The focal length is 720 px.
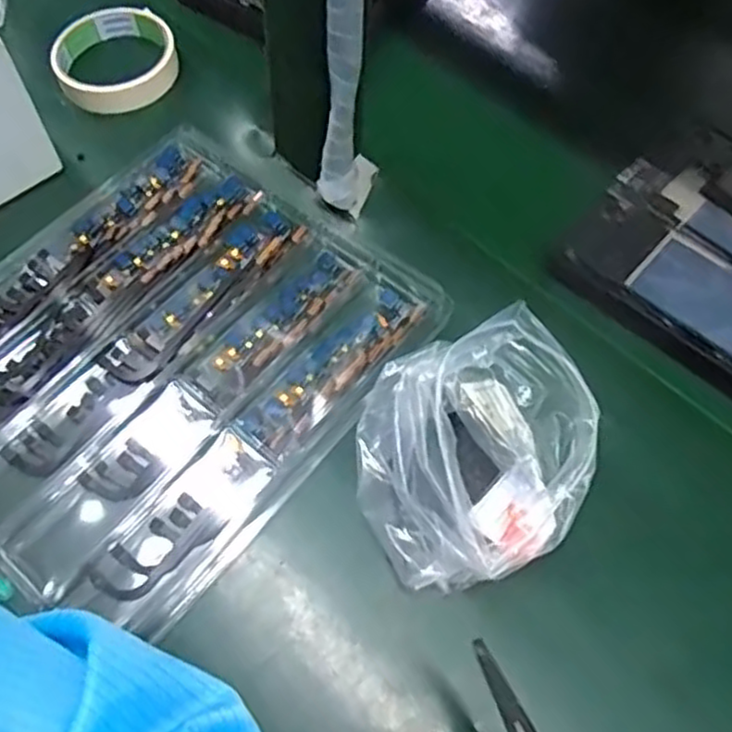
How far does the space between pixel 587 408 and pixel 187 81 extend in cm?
36.8

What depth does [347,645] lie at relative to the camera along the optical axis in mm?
339

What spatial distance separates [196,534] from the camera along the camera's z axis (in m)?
0.35

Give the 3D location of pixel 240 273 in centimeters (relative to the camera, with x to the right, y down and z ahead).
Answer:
(-7.6, -5.6, 42.3)

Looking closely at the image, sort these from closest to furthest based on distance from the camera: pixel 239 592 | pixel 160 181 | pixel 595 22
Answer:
pixel 239 592 → pixel 160 181 → pixel 595 22

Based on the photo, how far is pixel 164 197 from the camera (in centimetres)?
44.6

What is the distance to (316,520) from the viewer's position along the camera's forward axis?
1.195ft

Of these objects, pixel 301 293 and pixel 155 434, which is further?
pixel 301 293

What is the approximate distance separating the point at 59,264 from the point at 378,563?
0.843 feet

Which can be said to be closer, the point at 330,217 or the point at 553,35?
the point at 330,217

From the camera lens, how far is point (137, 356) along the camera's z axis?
39.4cm

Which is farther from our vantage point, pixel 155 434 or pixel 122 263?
pixel 122 263

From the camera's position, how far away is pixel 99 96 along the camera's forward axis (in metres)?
0.48

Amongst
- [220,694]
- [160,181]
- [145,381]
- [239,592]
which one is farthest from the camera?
[160,181]

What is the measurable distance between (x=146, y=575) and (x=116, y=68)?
1.284ft

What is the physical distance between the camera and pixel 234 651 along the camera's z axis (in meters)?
0.34

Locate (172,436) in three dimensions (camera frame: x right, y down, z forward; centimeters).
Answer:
(-10.3, 3.7, 37.3)

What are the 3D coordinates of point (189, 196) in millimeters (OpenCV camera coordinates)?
(-113, -108, 448)

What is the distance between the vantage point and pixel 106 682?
0.27m

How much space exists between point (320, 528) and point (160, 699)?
0.11 meters

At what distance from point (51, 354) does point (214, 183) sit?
151 millimetres

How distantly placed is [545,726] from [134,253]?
33.2 cm

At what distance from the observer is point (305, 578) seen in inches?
13.94
